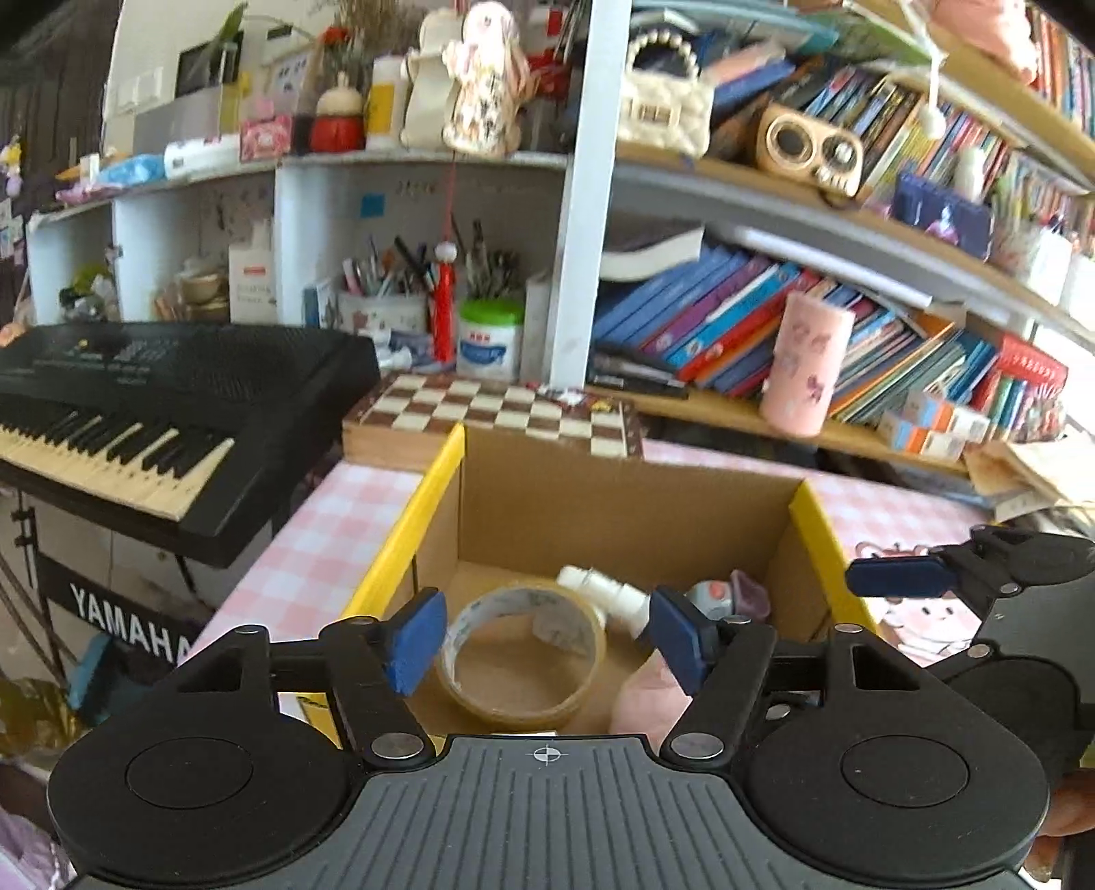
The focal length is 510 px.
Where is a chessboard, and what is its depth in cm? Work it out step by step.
Pixel: (404, 403)
Endpoints: (346, 417), (640, 433)
Size in the image = sqrt((640 - 346)^2 + (433 - 417)^2) = 294 px
Real size: about 28.6 cm
Depth = focal length * real size / size in the image = 510 * 28.6 / 294 = 49.6 cm
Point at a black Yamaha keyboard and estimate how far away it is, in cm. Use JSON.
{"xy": [172, 437], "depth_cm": 43.8}
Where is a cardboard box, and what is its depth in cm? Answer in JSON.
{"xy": [504, 508], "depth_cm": 34.7}
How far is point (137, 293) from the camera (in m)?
0.66
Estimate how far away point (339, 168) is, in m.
0.65
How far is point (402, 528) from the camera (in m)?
0.23
